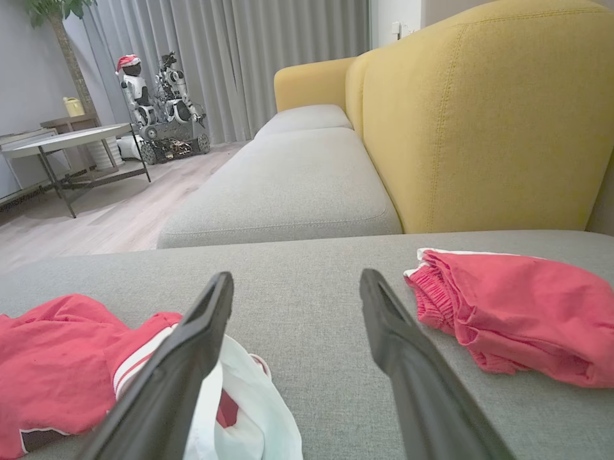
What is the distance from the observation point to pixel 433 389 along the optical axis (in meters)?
0.067

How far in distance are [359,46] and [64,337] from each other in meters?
3.813

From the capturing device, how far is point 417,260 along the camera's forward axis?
1.341ft

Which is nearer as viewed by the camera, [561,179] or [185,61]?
[561,179]

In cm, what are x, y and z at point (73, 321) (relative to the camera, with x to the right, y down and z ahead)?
(-23.4, 9.1, 29.4)

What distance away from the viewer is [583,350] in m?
0.216

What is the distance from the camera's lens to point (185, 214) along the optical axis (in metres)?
0.742

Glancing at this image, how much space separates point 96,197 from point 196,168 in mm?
826

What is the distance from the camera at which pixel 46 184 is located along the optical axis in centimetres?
246.7

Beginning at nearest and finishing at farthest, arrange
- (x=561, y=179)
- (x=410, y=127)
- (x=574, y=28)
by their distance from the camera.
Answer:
1. (x=574, y=28)
2. (x=561, y=179)
3. (x=410, y=127)

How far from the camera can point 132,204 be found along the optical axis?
2.071m

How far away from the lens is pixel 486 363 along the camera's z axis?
0.240 meters

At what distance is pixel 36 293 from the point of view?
0.436 metres

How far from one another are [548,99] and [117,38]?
4327 millimetres

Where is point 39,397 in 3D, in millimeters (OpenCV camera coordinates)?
(-213, 133, 224)

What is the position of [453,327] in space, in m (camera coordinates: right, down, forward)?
(0.127, 0.085, 0.271)

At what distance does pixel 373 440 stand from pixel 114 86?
14.910ft

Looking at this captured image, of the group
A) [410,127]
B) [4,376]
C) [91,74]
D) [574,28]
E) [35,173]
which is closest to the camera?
[4,376]

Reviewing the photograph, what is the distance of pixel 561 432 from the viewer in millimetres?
203

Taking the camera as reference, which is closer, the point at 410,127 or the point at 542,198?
the point at 542,198

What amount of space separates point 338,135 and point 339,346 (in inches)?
47.99

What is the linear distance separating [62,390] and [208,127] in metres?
3.882

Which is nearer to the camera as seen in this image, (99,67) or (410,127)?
(410,127)
